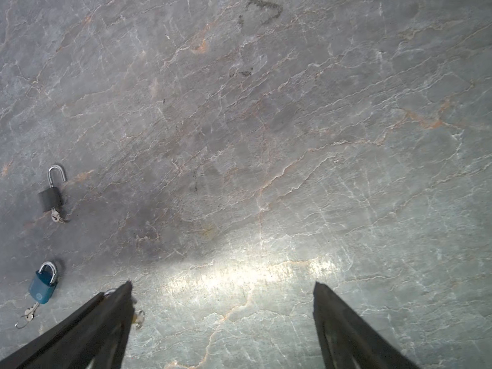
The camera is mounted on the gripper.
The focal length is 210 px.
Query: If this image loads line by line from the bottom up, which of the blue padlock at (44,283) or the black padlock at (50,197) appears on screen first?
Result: the blue padlock
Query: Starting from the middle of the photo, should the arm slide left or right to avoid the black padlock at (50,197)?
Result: right
